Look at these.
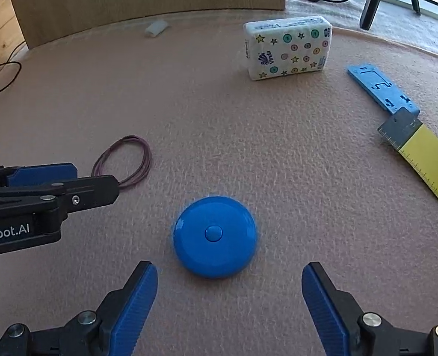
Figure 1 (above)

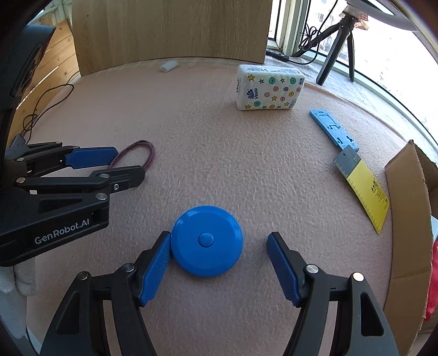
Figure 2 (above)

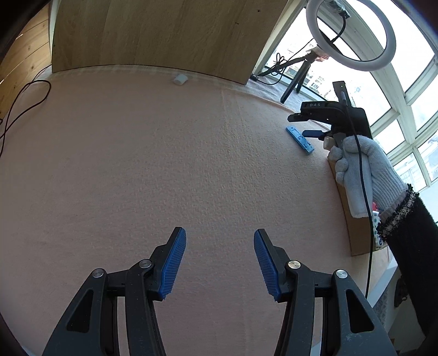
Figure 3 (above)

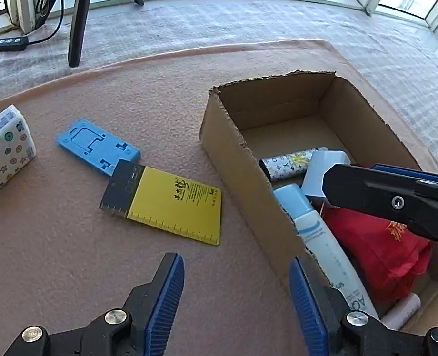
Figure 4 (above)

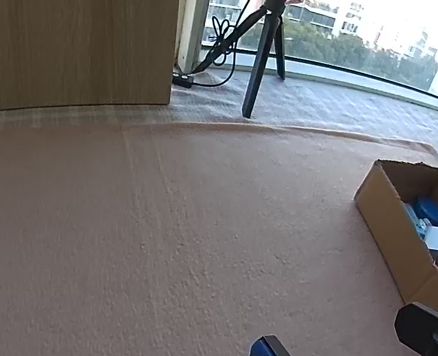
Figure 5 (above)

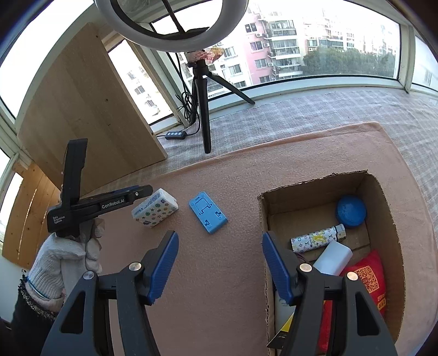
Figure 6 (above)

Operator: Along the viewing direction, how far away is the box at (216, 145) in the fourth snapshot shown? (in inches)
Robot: 9.6
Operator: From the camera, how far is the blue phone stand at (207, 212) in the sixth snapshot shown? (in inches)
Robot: 11.0
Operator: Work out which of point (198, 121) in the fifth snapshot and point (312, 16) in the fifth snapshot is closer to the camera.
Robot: point (198, 121) in the fifth snapshot
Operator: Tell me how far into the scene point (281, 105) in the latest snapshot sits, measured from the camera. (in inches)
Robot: 14.6
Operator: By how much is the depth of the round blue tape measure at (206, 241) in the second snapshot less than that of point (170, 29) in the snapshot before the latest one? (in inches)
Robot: 13.6
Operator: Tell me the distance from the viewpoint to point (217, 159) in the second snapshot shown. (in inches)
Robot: 6.0
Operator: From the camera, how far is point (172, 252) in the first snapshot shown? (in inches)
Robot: 6.3
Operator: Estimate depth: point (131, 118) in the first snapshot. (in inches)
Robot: 9.1
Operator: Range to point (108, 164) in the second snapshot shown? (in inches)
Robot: 5.9
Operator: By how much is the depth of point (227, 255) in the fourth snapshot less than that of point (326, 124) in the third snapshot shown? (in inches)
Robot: 10.1
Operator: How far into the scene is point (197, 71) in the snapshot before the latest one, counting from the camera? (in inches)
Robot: 23.6
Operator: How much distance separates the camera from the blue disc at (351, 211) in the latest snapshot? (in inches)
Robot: 7.2
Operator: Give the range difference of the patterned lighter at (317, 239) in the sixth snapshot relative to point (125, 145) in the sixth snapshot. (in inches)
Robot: -6.9
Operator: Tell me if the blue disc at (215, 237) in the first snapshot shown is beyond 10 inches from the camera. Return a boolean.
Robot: false
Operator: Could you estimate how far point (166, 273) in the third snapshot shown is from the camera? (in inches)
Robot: 2.9
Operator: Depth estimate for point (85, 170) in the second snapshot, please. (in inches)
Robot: 5.9
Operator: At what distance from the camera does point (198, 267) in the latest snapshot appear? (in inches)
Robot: 9.5
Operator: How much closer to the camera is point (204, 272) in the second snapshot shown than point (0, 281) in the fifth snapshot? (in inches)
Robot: 6.0
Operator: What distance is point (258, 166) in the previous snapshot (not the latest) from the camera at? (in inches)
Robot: 17.5
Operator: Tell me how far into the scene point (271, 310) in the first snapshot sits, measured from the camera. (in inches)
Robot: 5.3
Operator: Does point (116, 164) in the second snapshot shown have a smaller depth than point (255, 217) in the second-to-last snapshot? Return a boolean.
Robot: true
